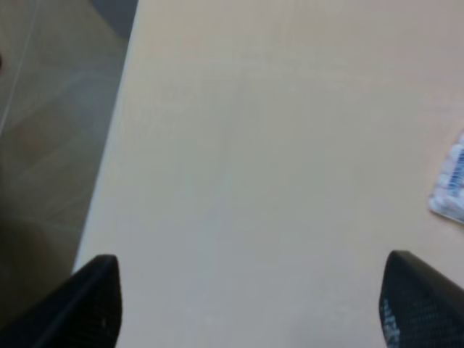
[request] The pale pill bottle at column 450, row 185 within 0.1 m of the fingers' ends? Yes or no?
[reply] No
